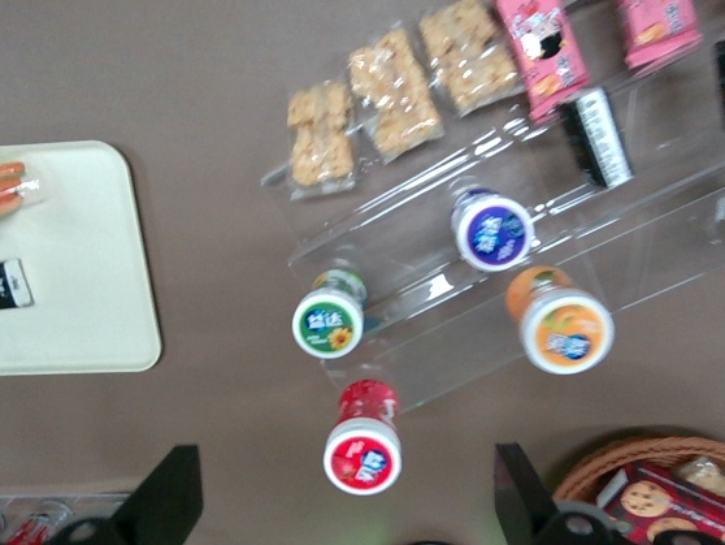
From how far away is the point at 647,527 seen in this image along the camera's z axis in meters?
0.52

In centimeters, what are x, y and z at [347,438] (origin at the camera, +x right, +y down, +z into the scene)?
(-1.0, 11.7, 35.0)

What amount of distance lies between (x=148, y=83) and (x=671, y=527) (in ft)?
2.36

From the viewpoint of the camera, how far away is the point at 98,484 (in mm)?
669

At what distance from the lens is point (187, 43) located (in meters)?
0.52

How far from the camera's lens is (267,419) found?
620 millimetres

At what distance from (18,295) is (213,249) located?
0.23 meters

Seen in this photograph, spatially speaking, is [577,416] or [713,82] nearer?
[713,82]

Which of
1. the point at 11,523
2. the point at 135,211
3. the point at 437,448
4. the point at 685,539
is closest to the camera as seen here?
the point at 685,539

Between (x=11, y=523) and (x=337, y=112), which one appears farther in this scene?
(x=11, y=523)

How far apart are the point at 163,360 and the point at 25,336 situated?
0.17 m

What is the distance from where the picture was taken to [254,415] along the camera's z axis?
0.62m

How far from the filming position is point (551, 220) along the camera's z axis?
1.718 feet

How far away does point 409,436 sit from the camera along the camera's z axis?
60.8 cm

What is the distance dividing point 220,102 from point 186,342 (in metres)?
0.28

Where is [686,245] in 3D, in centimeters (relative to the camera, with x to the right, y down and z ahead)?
(34.6, -2.9, 51.7)

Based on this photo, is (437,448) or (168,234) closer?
(168,234)

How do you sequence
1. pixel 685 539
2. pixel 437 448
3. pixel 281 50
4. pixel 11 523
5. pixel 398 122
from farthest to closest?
pixel 11 523 → pixel 437 448 → pixel 281 50 → pixel 398 122 → pixel 685 539

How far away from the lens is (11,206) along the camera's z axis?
0.56m

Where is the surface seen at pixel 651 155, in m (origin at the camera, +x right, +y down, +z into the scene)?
(0.296, -0.120, 0.498)

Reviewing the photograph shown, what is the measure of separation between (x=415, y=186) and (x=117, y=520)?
45.9 centimetres

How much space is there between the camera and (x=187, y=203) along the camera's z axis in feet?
1.83

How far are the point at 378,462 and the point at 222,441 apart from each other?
0.34 meters
